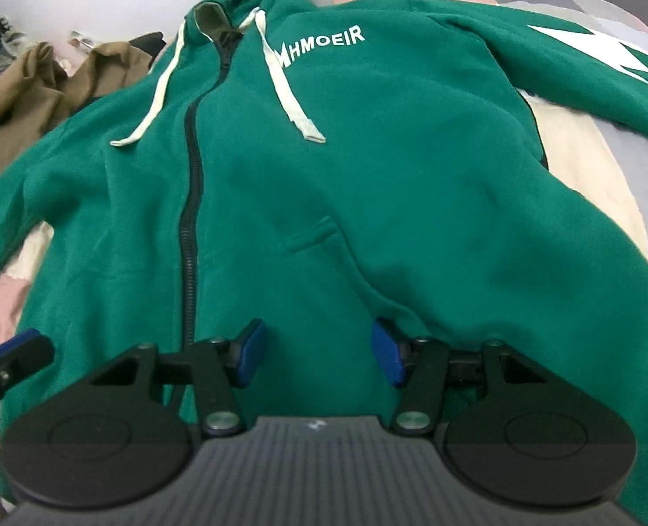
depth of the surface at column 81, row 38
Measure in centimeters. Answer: Roughly 111.4 centimeters.
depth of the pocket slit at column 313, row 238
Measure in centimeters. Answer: Roughly 18.5 centimeters.
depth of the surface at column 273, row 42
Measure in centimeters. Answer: Roughly 30.6 centimeters.
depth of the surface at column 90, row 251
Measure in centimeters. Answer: Roughly 24.4 centimeters.
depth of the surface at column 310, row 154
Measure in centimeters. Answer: Roughly 20.8 centimeters.
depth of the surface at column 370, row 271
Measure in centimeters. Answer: Roughly 16.2 centimeters.
